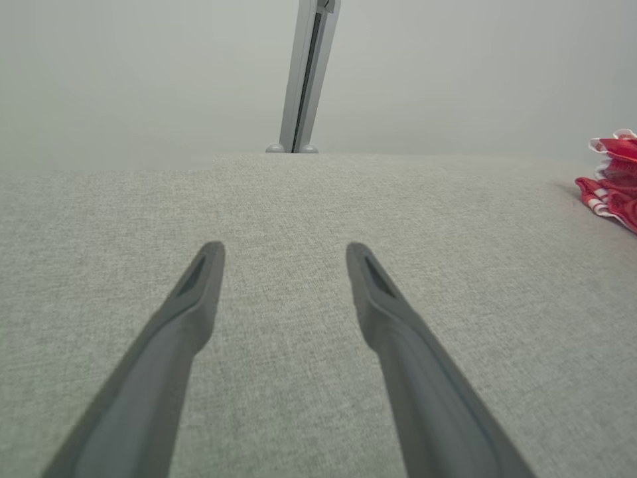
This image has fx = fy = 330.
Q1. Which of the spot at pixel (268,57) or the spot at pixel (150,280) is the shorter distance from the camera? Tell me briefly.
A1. The spot at pixel (150,280), I think.

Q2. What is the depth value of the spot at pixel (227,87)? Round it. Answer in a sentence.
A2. It's 53 cm away.

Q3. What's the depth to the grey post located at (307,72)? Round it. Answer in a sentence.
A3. That's 57 cm.

